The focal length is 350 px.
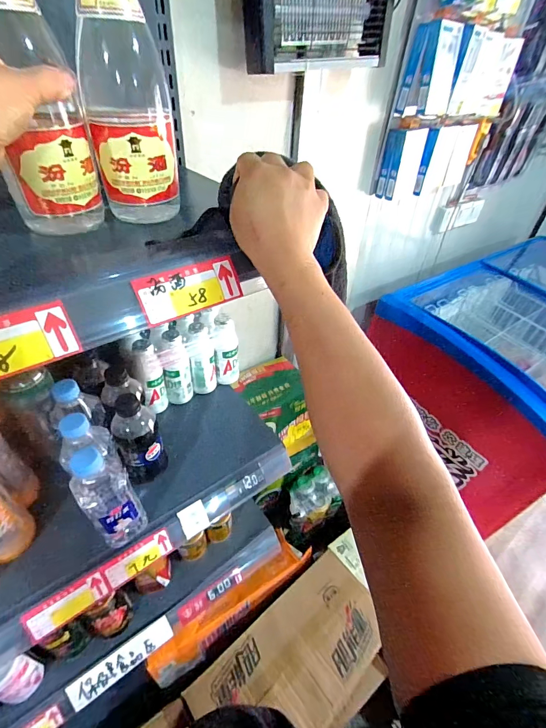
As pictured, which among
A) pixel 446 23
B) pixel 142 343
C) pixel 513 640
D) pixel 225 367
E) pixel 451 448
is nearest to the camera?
pixel 513 640

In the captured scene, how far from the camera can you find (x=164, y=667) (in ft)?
2.70

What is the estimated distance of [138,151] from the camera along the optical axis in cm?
31.0

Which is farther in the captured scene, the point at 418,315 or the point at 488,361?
the point at 418,315

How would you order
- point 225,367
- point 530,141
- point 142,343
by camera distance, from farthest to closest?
1. point 530,141
2. point 225,367
3. point 142,343

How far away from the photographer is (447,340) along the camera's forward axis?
3.875ft

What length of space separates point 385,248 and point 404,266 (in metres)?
0.18

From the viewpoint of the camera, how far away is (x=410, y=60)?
79.1 centimetres

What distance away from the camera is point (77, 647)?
25.22 inches

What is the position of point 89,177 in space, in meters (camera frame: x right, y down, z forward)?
(-0.163, -0.165, 0.314)

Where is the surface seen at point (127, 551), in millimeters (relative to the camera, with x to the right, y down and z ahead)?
(-197, 253, 479)

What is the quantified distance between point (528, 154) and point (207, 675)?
1979 mm

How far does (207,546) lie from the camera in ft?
2.53

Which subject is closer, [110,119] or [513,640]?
[513,640]

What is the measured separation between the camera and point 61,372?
0.53 m

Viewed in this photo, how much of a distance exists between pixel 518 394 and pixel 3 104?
1.16 metres

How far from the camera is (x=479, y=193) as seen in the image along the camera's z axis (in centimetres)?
134.2

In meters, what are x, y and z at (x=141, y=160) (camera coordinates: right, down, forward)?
(-0.117, -0.181, 0.315)

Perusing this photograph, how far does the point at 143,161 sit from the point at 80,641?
0.80 meters

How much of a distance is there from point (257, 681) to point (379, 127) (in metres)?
1.34

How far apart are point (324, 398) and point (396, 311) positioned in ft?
3.83

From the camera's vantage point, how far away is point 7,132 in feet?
0.75

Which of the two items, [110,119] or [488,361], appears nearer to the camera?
[110,119]
